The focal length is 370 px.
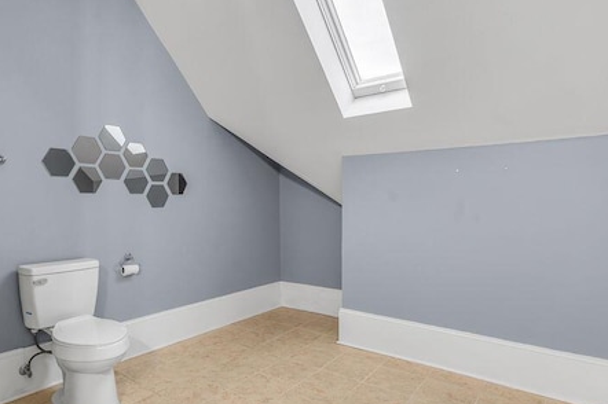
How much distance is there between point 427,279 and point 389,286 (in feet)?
0.84

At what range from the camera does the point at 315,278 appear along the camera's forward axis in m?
3.64

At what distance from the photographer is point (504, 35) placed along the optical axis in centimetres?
182

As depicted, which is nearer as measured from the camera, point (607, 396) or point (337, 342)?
point (607, 396)

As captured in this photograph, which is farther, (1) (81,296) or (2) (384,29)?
(2) (384,29)

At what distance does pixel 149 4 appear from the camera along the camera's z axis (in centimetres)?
241

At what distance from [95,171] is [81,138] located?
0.70ft

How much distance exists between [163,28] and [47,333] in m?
2.10

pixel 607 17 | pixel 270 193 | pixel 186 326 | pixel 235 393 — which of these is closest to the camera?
pixel 607 17

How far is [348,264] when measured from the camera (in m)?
2.87

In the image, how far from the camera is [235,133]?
10.5 ft

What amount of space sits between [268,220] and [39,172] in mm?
2106

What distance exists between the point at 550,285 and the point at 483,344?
1.65ft

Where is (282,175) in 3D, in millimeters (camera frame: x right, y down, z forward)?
(-244, -270, 3795)

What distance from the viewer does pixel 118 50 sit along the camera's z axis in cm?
233

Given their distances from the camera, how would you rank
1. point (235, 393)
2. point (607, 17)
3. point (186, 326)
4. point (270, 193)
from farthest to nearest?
point (270, 193) > point (186, 326) > point (235, 393) > point (607, 17)

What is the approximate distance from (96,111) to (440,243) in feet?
7.76

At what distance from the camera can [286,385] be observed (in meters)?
2.13

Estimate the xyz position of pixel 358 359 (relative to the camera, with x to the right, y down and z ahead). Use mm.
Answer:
(350, 1076, 2574)

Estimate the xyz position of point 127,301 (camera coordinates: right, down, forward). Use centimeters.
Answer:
(-120, 68, 235)

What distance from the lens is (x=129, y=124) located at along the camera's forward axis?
7.84ft

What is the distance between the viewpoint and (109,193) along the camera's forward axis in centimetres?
227

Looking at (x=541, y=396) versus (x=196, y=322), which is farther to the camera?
(x=196, y=322)
